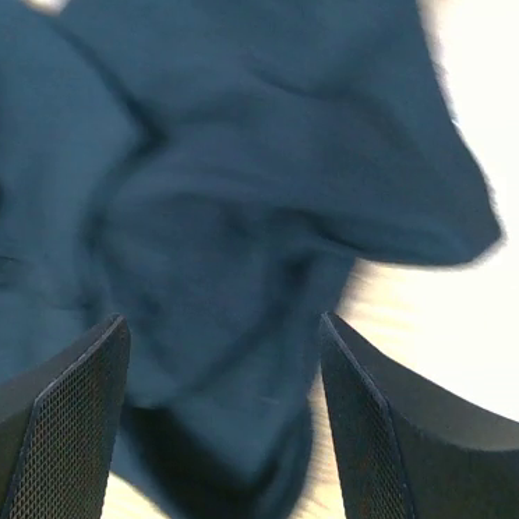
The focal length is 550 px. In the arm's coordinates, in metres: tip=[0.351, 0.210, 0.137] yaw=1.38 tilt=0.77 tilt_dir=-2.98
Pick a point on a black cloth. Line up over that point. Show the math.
Black cloth: at (180, 152)
Where the gripper would land: (300, 264)
Offset right in the image ≈ -0.050 m
Offset up in the image ≈ 0.048 m
Image right, in the arm's axes = (cos(yaw), sin(yaw)) = (cos(1.38), sin(1.38)) = (0.190, 0.982)
Image up, in the arm's axes = (-sin(yaw), cos(yaw)) = (-0.982, 0.190)
Move = offset right × image right + offset up × image up = -0.050 × (0.190, 0.982) + 0.048 × (-0.982, 0.190) = (-0.057, -0.040) m
Goal = tip + move = (0.351, 0.210) + (-0.057, -0.040) = (0.294, 0.170) m
Distance to move = √((-0.057)² + (-0.040)²) = 0.070 m
Lined up before moving (within 0.02 m)? 0.070 ≥ 0.02, so no
